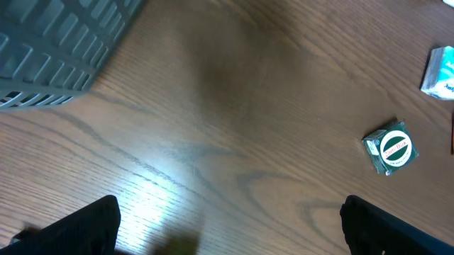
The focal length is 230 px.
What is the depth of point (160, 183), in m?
0.32
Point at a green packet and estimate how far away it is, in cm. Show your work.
Location: (388, 144)
Opposite edges: (381, 129), (400, 168)
Apparent size = √((400 − 381)² + (168 − 129)²) = 43 px
Actual size ≈ 6.7 cm
Distance from the camera = focal length × actual size ÷ apparent size = 230 × 6.7 ÷ 43 = 35.8 cm
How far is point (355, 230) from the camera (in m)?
0.08
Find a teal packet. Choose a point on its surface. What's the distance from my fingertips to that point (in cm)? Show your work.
Where the fingertips would meet: pixel (226, 209), depth ≈ 9.5 cm
Teal packet: pixel (437, 87), depth ≈ 35.7 cm
Ahead = object depth − fingertip depth = 35.7 − 9.5 = 26.2 cm
Right of the fingertips ≈ 32.8 cm
Down from the fingertips ≈ -9.7 cm
Straight-line distance = √(ahead² + right² + down²) = √(26.2² + 32.8² + (-9.7)²) = 43.1 cm
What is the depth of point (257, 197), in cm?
34.6
